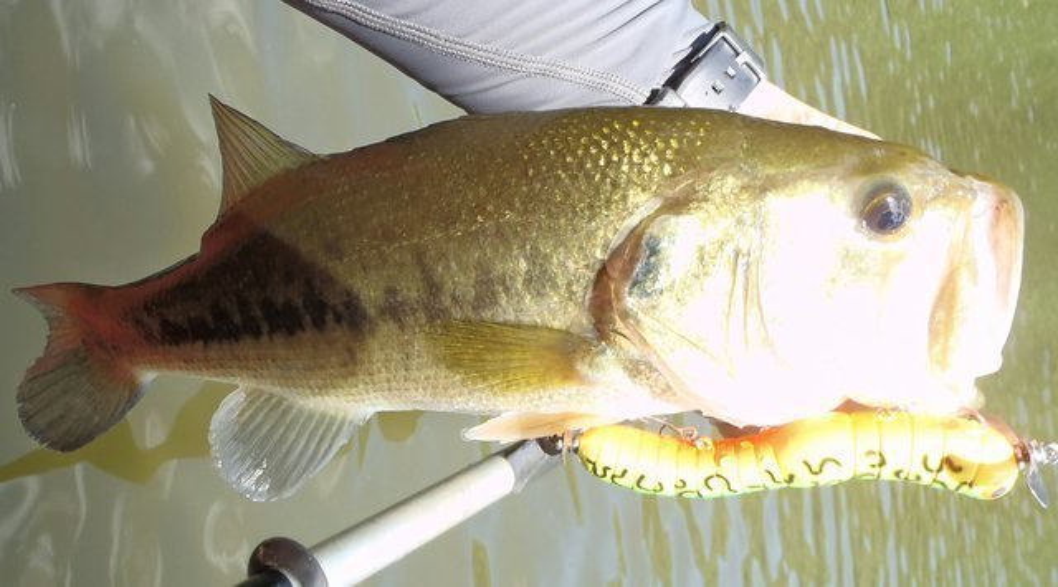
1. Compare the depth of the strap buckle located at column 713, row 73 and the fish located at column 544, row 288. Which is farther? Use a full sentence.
Of the pair the strap buckle located at column 713, row 73 and the fish located at column 544, row 288, the one farther out is the strap buckle.
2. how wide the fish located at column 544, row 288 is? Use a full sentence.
To fit around the fish located at column 544, row 288, the fingers should spread 9.8 cm.
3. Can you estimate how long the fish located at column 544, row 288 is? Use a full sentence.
The physical length of the fish located at column 544, row 288 comes to roughly 30.2 cm.
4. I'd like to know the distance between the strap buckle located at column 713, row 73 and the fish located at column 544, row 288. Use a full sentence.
The direct distance between the strap buckle located at column 713, row 73 and the fish located at column 544, row 288 works out to 19.5 cm.
